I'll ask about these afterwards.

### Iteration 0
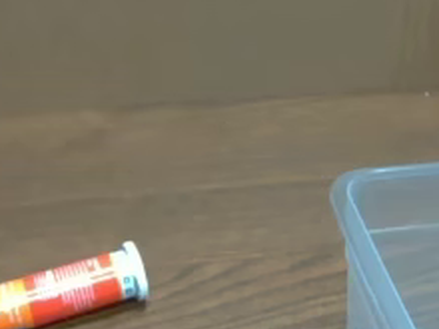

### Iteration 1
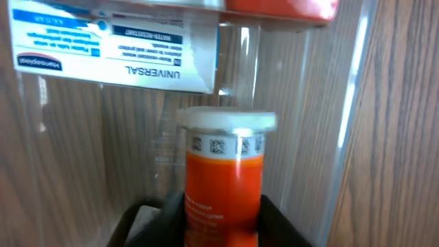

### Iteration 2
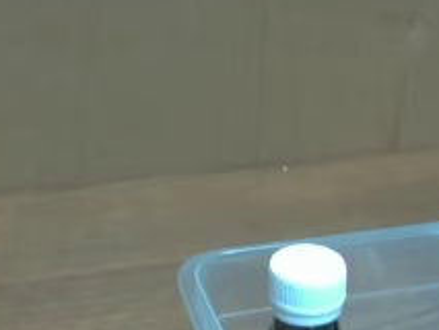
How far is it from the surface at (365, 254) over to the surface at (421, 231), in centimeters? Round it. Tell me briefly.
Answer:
3 cm
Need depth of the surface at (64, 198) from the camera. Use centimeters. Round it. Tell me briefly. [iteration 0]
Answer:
Approximately 48 cm.
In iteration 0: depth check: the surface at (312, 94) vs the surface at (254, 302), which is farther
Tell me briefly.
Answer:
The surface at (312, 94).
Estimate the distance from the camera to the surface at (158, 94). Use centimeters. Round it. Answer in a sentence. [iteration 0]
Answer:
The depth is 62 cm.
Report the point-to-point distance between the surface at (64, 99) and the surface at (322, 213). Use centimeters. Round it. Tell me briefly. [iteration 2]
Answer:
Straight line: 24 cm.
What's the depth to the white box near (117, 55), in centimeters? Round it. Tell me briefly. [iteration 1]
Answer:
Looks like 9 cm.
